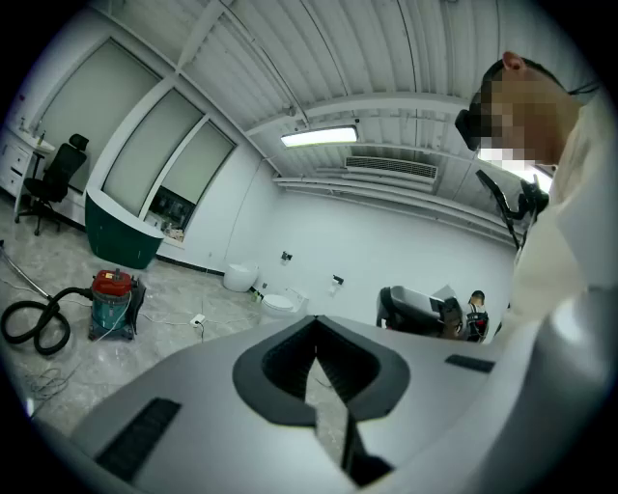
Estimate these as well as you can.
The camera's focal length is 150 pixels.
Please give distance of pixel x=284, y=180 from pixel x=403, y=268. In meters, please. approximately 2.87 metres
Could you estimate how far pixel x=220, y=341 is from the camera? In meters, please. approximately 0.07 metres
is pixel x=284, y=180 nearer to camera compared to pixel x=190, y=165 no
